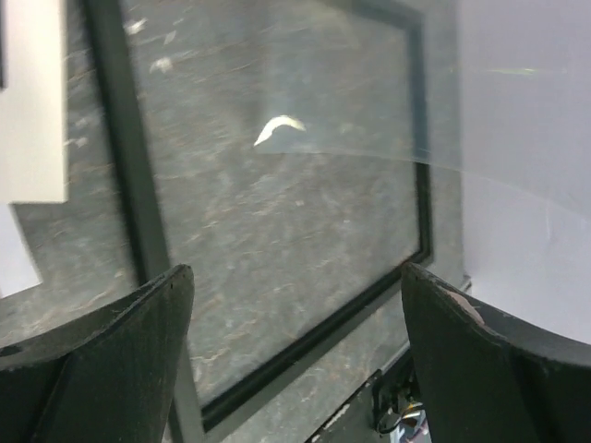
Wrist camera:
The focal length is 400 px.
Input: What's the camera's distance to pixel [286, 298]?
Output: Around 345 mm
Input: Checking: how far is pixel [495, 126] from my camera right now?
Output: Around 693 mm
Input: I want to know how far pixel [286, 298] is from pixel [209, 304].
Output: Around 85 mm
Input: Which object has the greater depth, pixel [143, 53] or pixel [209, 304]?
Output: Pixel [209, 304]
